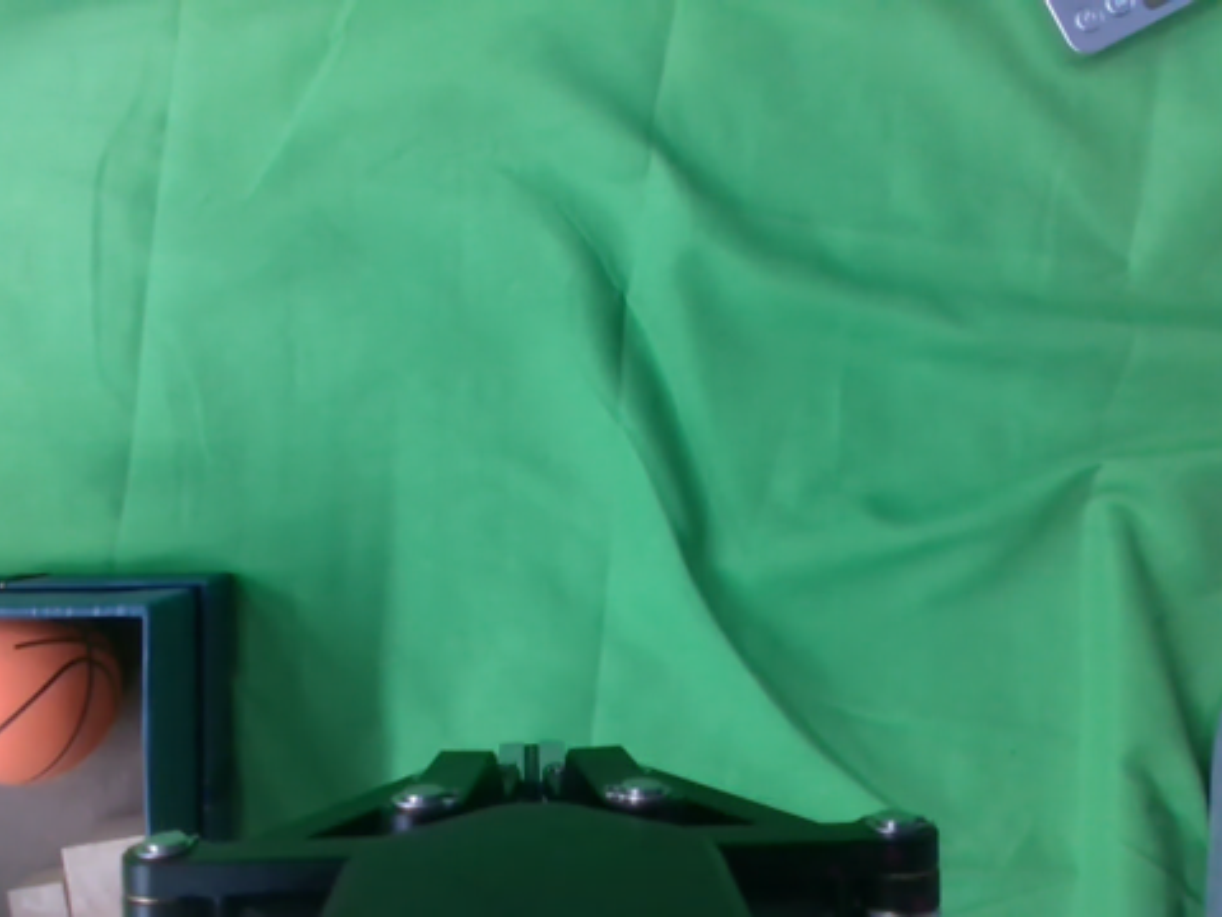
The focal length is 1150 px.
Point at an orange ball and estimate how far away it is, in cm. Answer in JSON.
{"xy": [21, 678], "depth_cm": 35.6}
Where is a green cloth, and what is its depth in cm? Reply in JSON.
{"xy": [716, 360], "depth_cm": 42.5}
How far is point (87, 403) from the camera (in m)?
0.42
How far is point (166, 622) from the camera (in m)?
0.35
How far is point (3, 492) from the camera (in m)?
0.42
